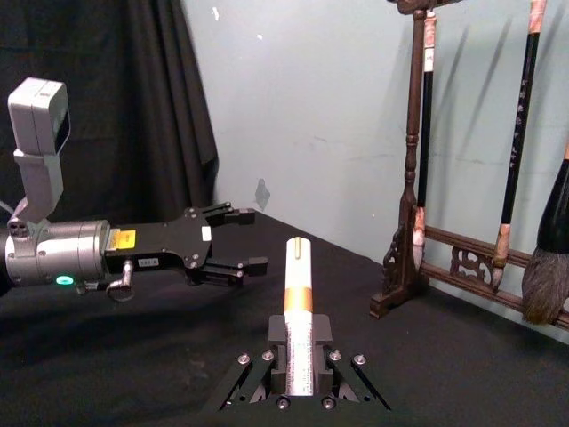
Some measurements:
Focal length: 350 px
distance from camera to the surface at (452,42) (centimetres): 37.5
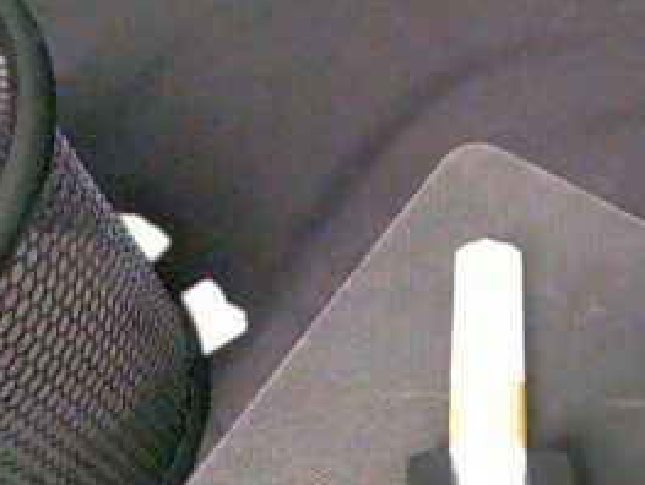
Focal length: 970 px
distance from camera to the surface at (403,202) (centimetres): 22.6
